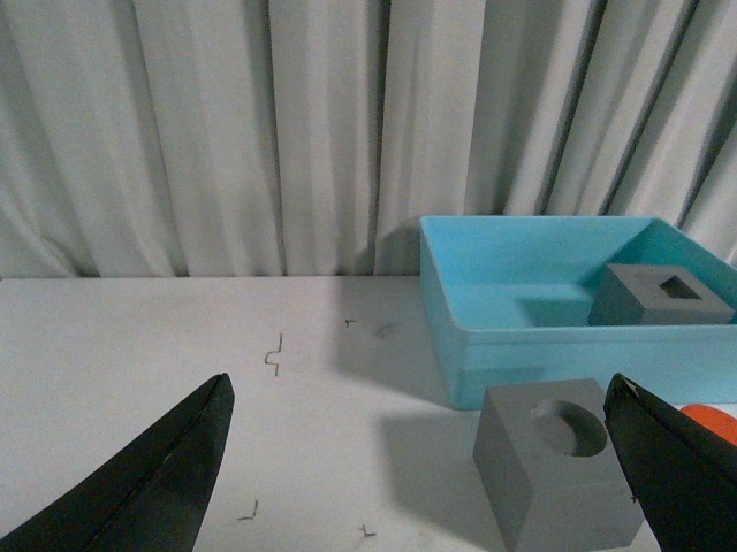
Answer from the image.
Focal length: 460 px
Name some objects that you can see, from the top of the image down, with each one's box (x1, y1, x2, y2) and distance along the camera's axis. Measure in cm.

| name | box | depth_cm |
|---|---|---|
| gray block with hole | [588, 264, 735, 325] | 46.9 |
| gray block with hole | [473, 379, 644, 552] | 29.2 |

